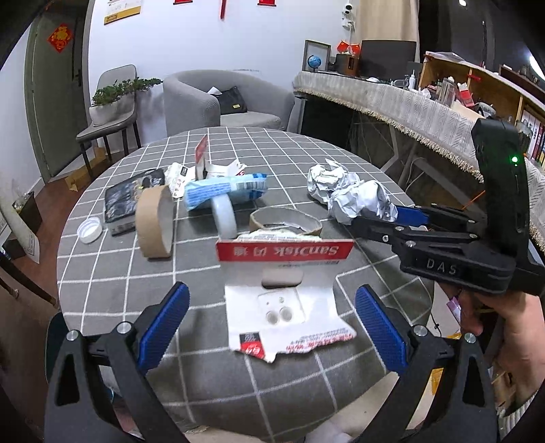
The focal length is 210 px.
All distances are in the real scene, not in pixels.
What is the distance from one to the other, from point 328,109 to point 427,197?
993mm

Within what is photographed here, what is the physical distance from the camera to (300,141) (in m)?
0.389

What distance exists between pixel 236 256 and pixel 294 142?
0.326 meters

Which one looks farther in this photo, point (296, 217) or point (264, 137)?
point (264, 137)

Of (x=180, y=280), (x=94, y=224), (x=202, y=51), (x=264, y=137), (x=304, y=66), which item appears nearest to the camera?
(x=180, y=280)

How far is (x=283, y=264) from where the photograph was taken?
120mm

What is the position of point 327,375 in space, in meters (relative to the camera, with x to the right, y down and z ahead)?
(0.034, 0.090, 0.099)

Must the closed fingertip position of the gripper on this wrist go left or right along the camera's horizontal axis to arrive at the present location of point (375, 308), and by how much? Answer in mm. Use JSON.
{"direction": "right", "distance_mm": 51}

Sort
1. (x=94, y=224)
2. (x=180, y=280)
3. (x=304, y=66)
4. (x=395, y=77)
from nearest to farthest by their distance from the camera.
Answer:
(x=180, y=280) < (x=94, y=224) < (x=395, y=77) < (x=304, y=66)

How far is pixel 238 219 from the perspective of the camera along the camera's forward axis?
7.81 inches

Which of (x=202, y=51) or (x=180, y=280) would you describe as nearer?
(x=180, y=280)

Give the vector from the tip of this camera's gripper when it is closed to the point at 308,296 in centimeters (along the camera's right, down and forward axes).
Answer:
(2.5, 1.3, 0.5)

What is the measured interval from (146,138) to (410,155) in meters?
1.881

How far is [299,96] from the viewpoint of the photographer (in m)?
1.378

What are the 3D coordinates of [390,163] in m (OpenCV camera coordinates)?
(0.700, -0.362, 1.039)

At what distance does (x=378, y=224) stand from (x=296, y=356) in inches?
4.53

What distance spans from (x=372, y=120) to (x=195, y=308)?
1.695 m

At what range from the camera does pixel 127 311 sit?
113 mm

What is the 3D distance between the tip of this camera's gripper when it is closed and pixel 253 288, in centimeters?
1.3

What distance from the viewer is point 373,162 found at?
1.398 metres

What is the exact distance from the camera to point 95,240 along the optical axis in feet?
0.511

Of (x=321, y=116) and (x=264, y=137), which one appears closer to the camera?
(x=264, y=137)

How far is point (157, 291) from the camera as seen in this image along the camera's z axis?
0.131 metres

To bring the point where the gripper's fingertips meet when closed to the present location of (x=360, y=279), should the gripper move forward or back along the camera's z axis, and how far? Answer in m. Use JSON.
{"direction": "forward", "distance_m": 0.026}

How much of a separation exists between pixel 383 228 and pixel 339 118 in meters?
1.656

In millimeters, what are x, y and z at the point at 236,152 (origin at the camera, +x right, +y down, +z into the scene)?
(-56, -117, 320)

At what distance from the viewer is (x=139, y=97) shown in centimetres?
115.0
